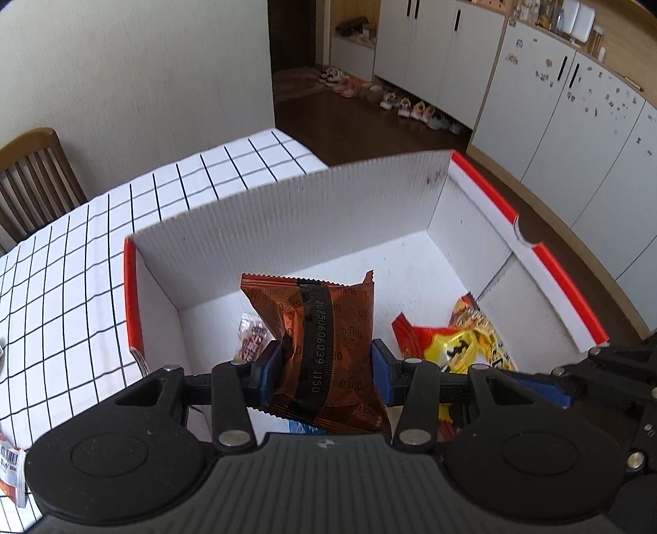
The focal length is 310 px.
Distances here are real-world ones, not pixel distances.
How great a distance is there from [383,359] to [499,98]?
1.802 metres

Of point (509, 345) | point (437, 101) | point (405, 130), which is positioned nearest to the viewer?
point (509, 345)

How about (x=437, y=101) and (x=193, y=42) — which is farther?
(x=437, y=101)

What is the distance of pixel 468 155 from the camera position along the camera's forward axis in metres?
1.697

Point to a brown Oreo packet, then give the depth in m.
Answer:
[325, 329], 0.139 m

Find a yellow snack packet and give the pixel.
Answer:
[472, 345]

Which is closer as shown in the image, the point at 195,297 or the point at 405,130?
the point at 195,297

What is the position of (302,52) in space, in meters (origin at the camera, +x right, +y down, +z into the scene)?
(-0.216, -2.050, 2.301)

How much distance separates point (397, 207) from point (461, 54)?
1758mm

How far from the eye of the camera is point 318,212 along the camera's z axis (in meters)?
0.243

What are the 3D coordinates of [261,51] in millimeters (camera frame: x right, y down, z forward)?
(-229, -797, 871)

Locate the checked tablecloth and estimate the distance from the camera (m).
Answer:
[62, 288], 0.271 m

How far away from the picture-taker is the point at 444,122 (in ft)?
5.959

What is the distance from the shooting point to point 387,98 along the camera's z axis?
1973mm

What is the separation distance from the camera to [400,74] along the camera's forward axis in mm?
1824

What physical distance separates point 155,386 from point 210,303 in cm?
19.0

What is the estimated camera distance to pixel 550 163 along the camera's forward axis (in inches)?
48.09

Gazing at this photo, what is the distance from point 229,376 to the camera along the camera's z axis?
0.304ft

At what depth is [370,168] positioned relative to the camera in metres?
0.229

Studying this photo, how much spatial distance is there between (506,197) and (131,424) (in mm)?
1844

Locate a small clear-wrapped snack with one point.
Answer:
(251,337)
